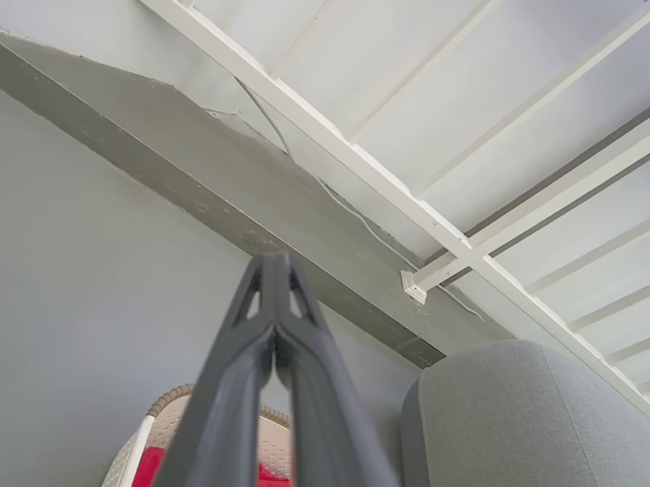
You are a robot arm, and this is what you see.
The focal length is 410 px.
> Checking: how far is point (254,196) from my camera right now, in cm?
81.0 cm.
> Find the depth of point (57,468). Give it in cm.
38.0 cm.
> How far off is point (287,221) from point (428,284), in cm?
40.0 cm.
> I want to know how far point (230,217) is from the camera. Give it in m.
0.753 m.
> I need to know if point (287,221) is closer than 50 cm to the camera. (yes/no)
No.
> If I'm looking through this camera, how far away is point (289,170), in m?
0.985 m.
